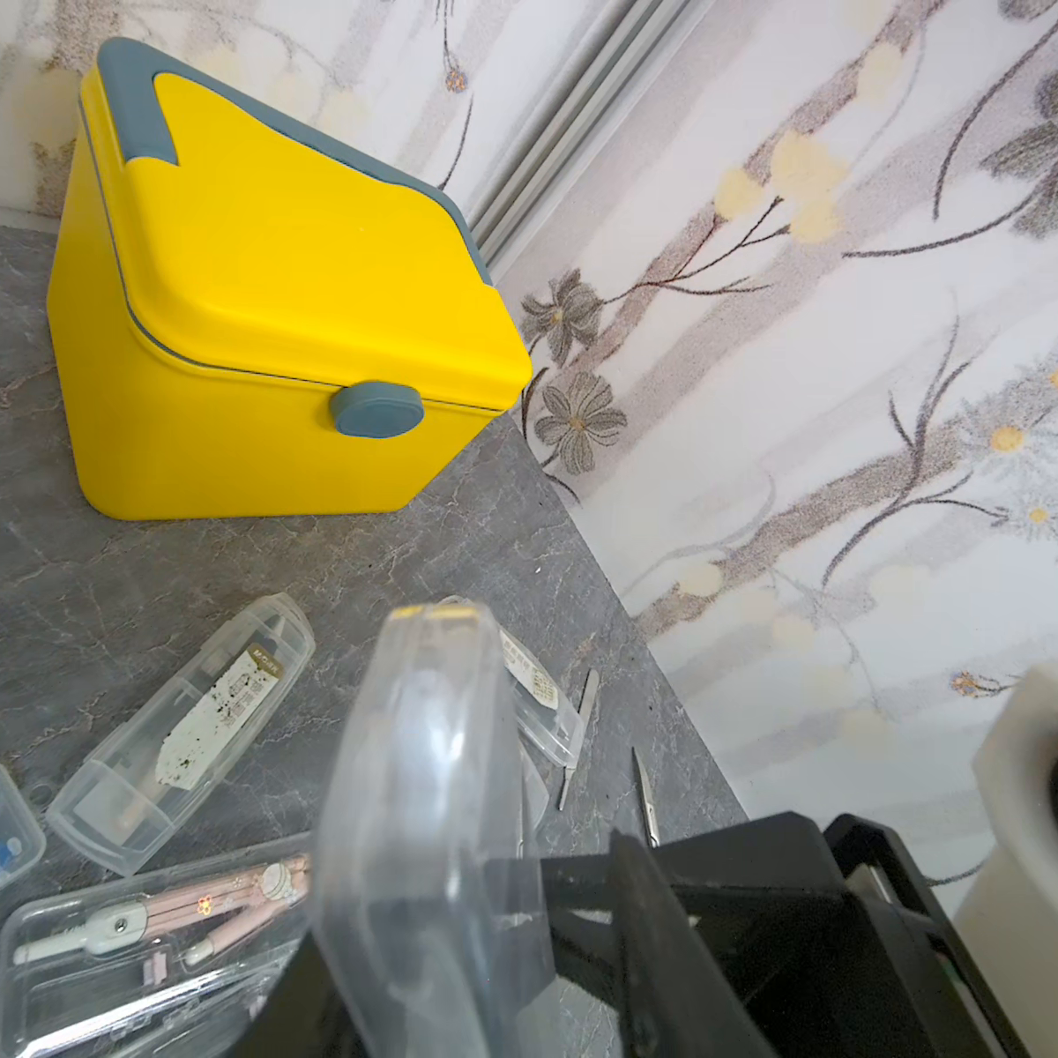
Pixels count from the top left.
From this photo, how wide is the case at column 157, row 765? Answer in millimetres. 48 mm.
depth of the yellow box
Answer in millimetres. 241 mm.
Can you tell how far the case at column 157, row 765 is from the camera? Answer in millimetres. 246 mm.
